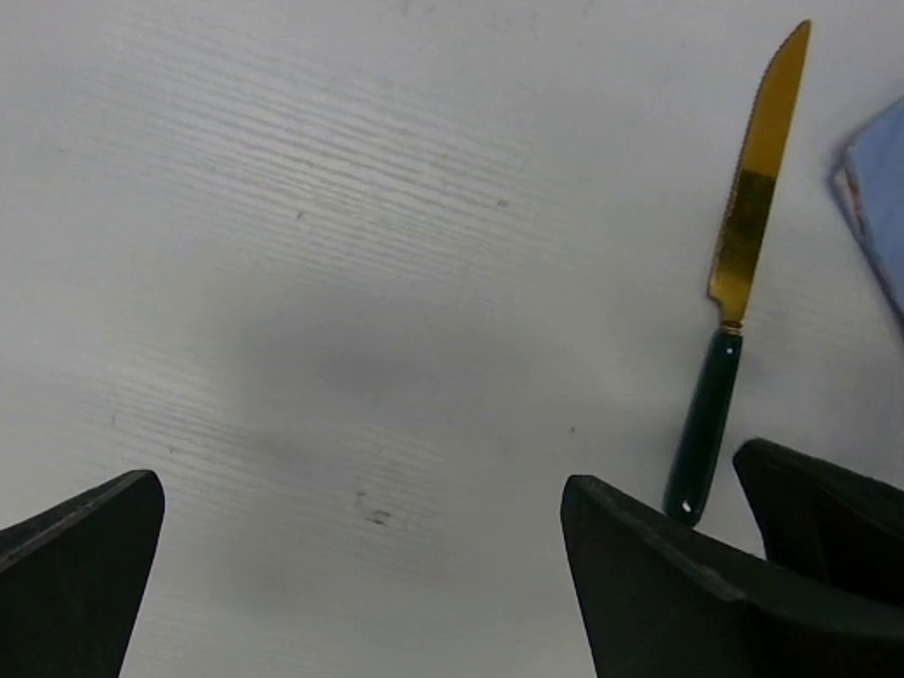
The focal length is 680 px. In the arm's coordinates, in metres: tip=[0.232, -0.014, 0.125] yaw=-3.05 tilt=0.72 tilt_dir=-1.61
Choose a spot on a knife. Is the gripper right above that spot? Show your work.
Knife: at (766, 137)
Spot straight below the gripper: (339, 403)
Offset right in the picture ≈ 0.159 m
Offset up in the picture ≈ 0.100 m
Picture right, in the arm's axes = (cos(yaw), sin(yaw)) = (cos(-3.05), sin(-3.05)) = (-0.996, -0.091)
Picture up, in the arm's axes = (-sin(yaw), cos(yaw)) = (0.091, -0.996)
Move = offset right · picture right + offset up · picture up = 0.159 · (-0.996, -0.091) + 0.100 · (0.091, -0.996) = (-0.149, -0.114) m
Goal = tip + move = (0.232, -0.014) + (-0.149, -0.114) = (0.083, -0.128) m
Length of the move = √((-0.149)² + (-0.114)²) = 0.188 m
Lined up (within 0.02 m)? 0.188 ≥ 0.02, so no
